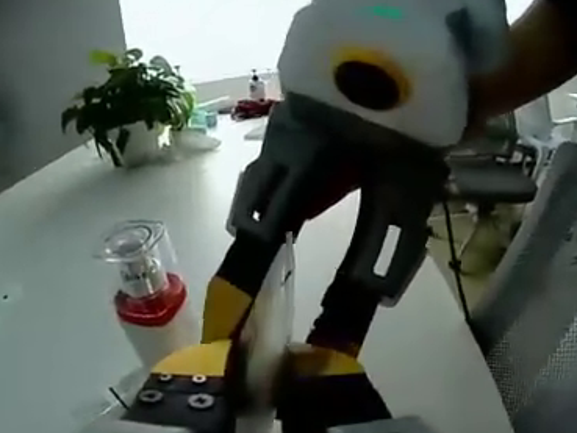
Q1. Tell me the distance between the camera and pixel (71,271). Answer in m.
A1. 0.408m, roughly.

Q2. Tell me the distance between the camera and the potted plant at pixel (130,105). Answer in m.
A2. It's roughly 0.754m from the lens.

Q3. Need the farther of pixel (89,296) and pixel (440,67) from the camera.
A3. pixel (89,296)

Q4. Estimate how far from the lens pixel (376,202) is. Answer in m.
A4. Its depth is about 0.137m.

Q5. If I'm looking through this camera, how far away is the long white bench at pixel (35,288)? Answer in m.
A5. 0.368m, roughly.

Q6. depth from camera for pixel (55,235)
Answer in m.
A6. 0.515m from the camera.

